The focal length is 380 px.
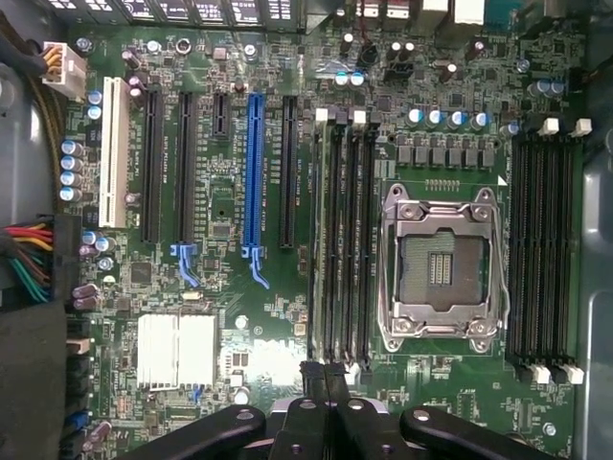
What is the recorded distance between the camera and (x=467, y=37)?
22.4 cm

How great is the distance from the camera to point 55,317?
0.650 feet

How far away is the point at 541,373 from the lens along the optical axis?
22.1 centimetres

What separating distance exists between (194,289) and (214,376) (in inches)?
2.12

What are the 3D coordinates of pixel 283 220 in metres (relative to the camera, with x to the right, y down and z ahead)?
(-0.014, -0.008, 0.232)

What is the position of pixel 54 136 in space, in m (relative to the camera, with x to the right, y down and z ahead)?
(-0.151, -0.059, 0.224)

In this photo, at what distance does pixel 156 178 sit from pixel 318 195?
0.329 feet

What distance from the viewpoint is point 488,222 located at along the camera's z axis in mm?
233

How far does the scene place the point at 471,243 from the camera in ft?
0.78

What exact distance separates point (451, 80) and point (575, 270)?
0.15 metres

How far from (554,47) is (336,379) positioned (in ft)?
0.83

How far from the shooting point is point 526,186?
0.783 feet

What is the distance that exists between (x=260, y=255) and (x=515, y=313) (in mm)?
165

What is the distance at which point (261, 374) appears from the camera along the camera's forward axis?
235 millimetres

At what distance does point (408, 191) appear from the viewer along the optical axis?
23.8cm

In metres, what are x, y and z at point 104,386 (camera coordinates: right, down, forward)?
(-0.125, 0.094, 0.232)

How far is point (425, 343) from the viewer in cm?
23.8

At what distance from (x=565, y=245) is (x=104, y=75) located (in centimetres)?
30.9
